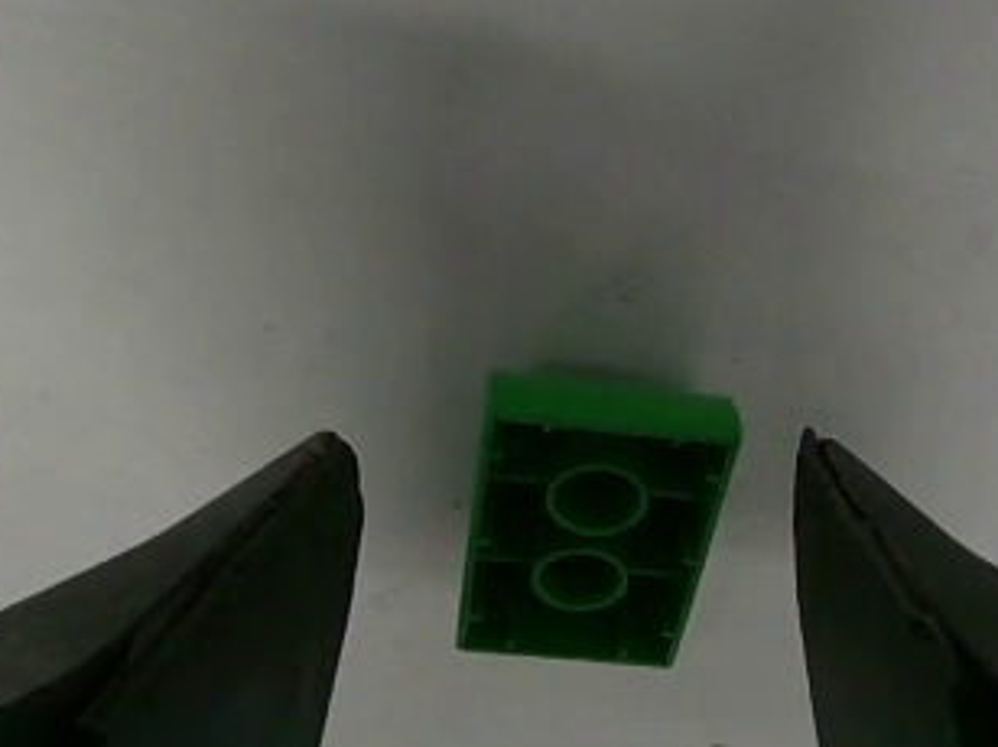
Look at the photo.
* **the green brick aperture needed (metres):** 0.031
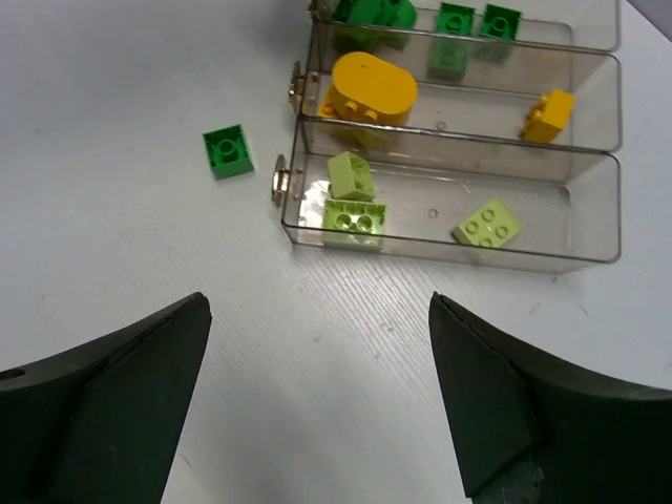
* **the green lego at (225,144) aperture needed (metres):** 0.033
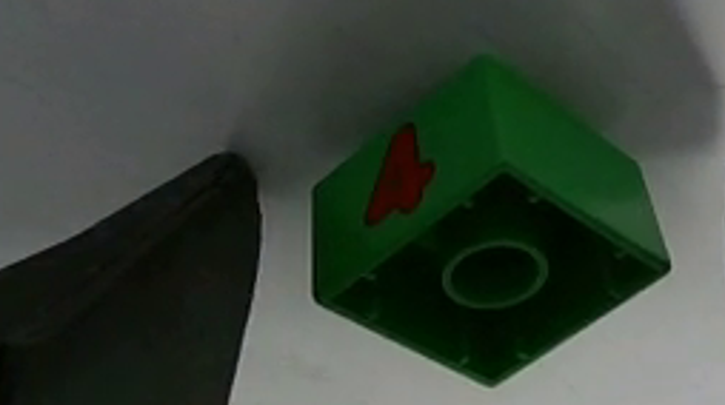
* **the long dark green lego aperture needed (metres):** 0.038
